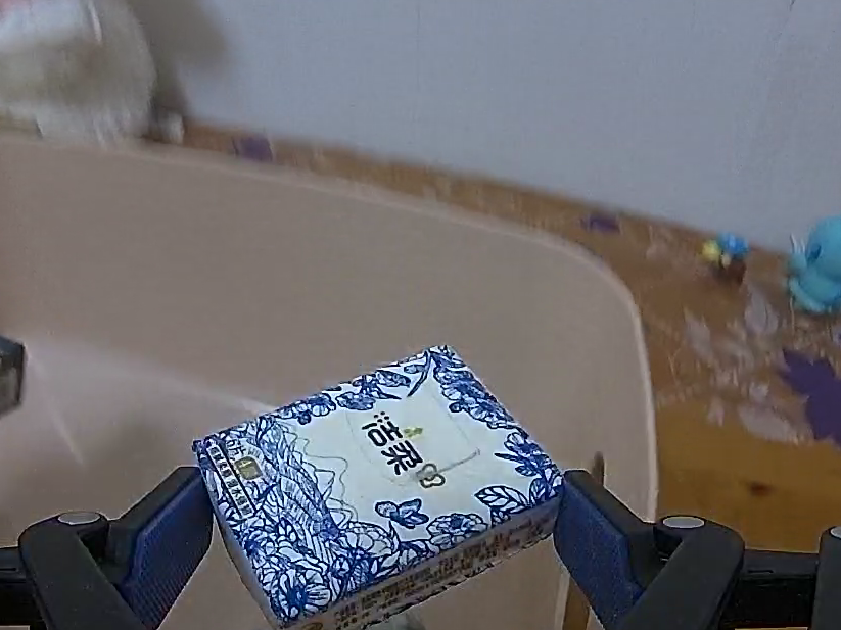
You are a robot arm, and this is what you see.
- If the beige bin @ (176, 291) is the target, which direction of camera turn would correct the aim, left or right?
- left
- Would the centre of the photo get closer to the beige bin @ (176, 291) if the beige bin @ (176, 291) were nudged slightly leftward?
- no
